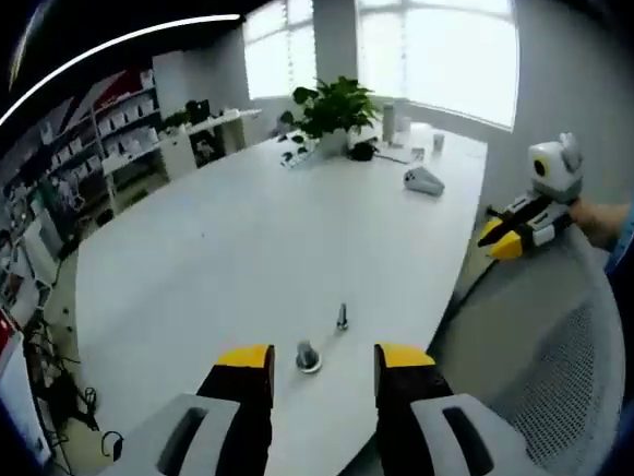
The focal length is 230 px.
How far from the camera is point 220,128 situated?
3.17 m

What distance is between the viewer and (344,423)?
0.24 meters

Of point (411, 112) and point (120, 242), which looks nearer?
point (120, 242)

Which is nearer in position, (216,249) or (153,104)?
(216,249)

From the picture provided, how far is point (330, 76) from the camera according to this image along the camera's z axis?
8.323 ft

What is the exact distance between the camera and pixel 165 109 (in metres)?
3.63

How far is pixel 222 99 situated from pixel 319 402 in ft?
18.61

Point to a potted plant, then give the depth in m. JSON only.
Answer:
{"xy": [333, 115], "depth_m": 0.870}

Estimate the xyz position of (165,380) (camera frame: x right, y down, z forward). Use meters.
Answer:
(-0.260, 0.240, 0.276)

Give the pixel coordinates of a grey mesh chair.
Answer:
(567,392)

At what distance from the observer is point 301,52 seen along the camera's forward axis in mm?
2590

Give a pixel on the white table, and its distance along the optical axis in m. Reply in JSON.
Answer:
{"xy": [229, 250], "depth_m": 0.536}

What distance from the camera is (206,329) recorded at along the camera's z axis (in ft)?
1.20

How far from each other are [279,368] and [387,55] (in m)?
2.83

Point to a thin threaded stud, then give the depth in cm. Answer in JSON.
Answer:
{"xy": [343, 317], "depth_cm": 34.1}

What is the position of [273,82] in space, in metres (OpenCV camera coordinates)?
(-0.737, -2.608, 3.207)

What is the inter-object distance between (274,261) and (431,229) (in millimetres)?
401

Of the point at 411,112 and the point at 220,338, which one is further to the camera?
the point at 411,112

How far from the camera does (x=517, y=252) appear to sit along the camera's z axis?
200 mm

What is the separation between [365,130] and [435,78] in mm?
1452

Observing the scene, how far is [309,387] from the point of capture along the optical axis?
285 millimetres
